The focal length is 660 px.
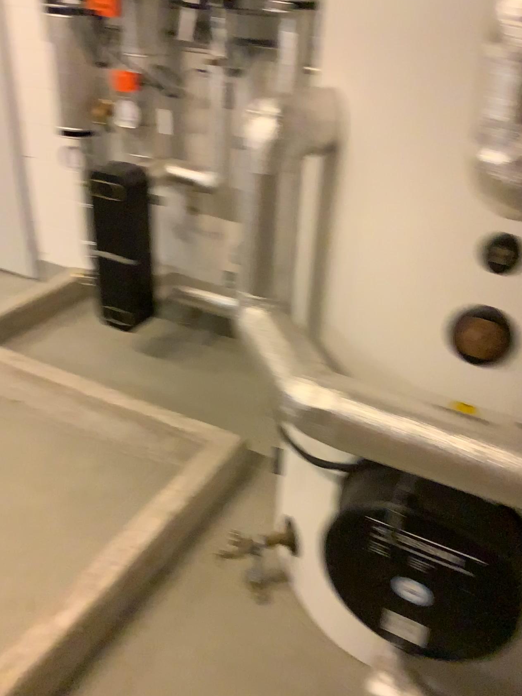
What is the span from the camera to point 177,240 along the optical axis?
2685 millimetres

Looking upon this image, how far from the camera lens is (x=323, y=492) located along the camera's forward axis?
63.3 inches

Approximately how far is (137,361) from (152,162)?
77cm

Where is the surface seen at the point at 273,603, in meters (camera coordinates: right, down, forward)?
(0.03, 0.65, 1.68)

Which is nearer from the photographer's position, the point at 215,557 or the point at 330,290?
the point at 330,290

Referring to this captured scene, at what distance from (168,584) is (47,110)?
83.5 inches

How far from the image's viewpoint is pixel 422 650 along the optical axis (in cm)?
127

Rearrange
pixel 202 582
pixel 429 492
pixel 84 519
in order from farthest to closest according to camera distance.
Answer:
pixel 84 519, pixel 202 582, pixel 429 492

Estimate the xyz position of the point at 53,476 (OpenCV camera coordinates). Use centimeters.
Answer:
(-65, 40, 206)

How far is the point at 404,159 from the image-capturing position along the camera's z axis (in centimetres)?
106

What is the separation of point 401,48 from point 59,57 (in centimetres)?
215

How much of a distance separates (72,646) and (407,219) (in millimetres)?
1154

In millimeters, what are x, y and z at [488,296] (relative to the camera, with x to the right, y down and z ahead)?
(362, -82, 1054)

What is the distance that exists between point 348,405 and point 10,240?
2.53 meters

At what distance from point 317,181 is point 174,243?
162 centimetres

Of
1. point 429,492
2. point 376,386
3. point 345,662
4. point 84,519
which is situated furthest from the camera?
point 84,519

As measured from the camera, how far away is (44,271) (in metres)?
3.22

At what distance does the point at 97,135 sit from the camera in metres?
2.66

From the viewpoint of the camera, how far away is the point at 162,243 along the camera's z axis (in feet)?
8.90

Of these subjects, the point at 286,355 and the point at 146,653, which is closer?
the point at 286,355

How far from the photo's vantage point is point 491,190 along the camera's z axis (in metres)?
0.96

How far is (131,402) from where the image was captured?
2.22m

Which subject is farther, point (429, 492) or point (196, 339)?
point (196, 339)
